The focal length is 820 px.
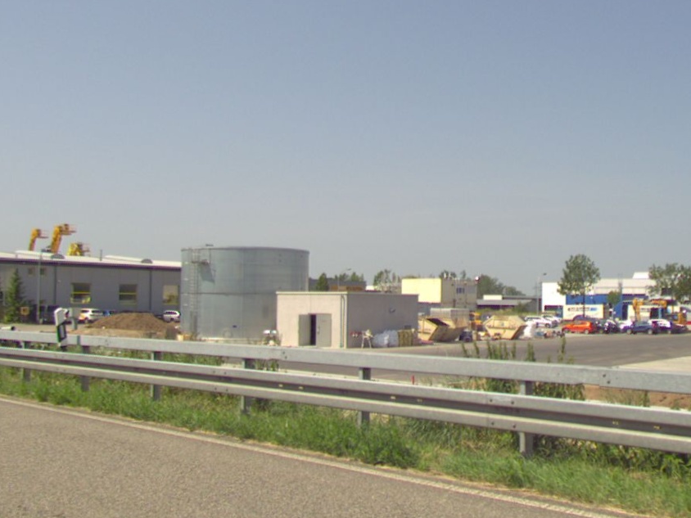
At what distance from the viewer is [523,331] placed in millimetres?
75375

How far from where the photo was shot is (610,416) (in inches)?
507

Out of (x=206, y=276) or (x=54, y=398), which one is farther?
(x=206, y=276)

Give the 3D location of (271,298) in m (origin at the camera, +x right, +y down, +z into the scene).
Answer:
(-5.79, 3.11, 65.81)

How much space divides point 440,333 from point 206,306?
62.6ft

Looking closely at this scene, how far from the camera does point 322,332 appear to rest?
58658 millimetres

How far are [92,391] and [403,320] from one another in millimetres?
50696

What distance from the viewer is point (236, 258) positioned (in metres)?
65.3

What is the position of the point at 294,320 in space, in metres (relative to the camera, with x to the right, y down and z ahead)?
(-3.66, 4.50, 61.25)

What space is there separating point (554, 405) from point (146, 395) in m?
6.26

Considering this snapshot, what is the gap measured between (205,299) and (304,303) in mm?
9356

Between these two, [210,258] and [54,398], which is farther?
[210,258]

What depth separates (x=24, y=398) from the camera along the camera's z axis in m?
12.3

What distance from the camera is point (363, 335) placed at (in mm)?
59149

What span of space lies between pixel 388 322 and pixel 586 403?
53483 mm

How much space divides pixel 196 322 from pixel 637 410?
60.6 m

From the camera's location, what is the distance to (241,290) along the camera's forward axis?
214ft

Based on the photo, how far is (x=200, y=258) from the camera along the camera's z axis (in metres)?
65.4

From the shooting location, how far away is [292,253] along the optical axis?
6738cm

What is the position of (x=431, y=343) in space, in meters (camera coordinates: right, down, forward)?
(7.23, 6.84, 67.57)
